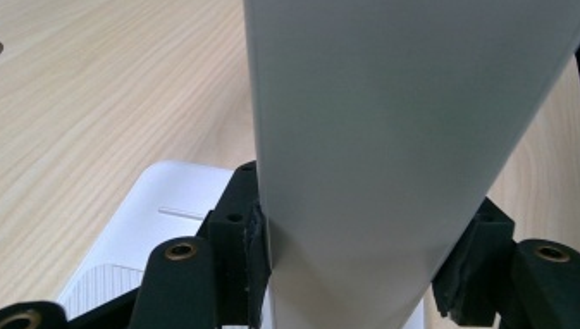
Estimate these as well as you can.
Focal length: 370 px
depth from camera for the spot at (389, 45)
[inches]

1.9 inches

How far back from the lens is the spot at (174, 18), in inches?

15.5 inches

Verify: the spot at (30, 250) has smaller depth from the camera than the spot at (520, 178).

Yes

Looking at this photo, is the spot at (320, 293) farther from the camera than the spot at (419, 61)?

Yes

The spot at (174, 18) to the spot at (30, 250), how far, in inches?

10.6 inches

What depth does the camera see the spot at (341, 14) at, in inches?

1.8 inches

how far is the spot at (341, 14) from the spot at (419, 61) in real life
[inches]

0.5 inches

